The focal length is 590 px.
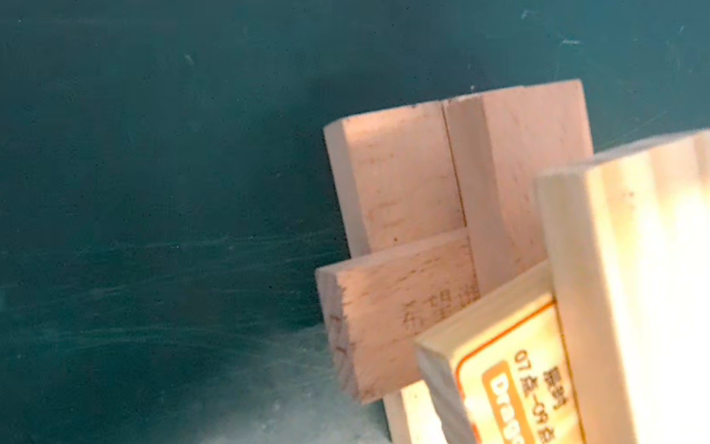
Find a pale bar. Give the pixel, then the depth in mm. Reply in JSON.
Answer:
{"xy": [648, 340], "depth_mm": 84}

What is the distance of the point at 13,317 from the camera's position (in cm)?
12.0

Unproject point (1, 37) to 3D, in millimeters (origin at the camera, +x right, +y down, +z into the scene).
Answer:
(-62, -31, 119)

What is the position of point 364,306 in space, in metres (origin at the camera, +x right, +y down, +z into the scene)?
(0.003, 0.015, 0.115)

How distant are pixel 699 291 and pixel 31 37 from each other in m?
0.125

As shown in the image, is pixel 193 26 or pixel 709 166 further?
pixel 193 26

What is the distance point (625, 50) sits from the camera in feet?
0.553

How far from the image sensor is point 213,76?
13.0cm

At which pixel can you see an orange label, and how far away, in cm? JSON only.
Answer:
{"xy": [516, 403], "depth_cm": 9.0}

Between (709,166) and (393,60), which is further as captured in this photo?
(393,60)

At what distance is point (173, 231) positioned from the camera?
12.9cm

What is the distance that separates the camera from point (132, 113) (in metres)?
0.126

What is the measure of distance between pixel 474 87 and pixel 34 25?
9.5 cm

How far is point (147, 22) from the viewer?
0.126 m

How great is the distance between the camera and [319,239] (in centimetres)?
13.8

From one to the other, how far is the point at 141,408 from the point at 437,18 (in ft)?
0.344

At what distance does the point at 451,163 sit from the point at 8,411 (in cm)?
9.5

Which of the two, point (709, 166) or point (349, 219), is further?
point (349, 219)

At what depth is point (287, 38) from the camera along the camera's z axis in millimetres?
135
